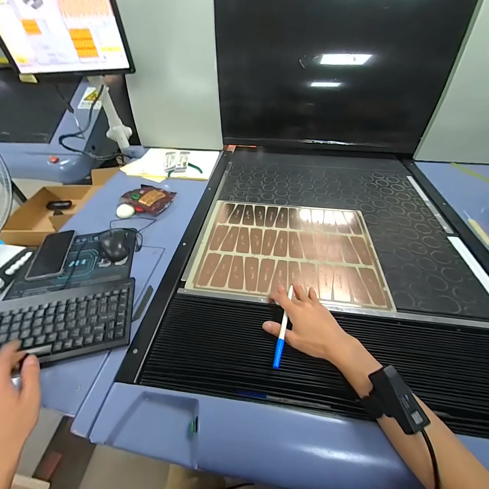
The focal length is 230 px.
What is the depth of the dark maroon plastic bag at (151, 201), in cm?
78.4
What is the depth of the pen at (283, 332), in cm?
43.1
